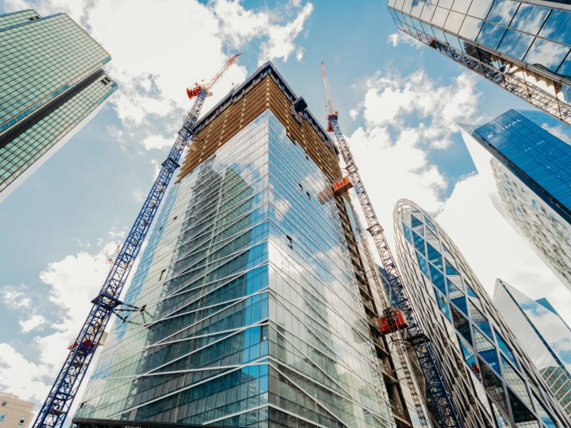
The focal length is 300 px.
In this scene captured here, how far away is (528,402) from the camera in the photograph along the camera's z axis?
44.1m

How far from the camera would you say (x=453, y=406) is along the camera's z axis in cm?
3943

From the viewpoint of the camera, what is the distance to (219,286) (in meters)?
30.2

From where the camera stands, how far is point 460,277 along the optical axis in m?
60.1

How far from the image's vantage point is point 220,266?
32.5 m

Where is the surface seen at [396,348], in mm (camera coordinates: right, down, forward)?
(16024, 19580, 44807)

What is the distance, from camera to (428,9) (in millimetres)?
21825

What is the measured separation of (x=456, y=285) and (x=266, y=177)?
44824mm

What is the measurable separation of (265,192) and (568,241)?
64.0 metres

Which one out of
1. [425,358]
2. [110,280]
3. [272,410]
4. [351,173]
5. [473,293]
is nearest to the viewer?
[272,410]

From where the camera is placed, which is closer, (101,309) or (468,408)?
(101,309)

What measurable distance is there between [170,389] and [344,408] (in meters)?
14.8

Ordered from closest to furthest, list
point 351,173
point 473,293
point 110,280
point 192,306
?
1. point 192,306
2. point 110,280
3. point 473,293
4. point 351,173

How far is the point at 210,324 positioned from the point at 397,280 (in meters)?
36.5

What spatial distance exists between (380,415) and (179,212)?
41.0 metres

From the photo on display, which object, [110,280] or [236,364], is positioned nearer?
[236,364]

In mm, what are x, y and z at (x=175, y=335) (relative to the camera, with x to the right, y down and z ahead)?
(-11039, 12091, 29648)

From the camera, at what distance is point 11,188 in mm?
74995

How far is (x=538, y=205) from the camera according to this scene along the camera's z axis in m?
69.4

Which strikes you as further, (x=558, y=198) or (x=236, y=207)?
(x=558, y=198)

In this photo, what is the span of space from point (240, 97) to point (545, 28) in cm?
6725

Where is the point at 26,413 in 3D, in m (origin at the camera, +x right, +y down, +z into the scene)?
(-62.43, 48.02, 69.99)

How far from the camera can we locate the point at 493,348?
49.8m
